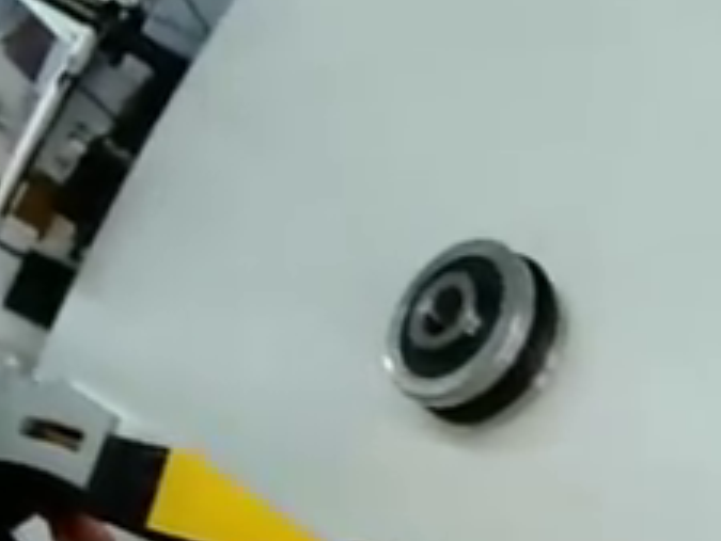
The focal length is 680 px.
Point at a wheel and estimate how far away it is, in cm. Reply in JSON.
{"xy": [472, 328], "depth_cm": 14.6}
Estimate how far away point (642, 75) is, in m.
0.168
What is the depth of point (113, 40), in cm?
76.0
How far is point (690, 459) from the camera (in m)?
0.112
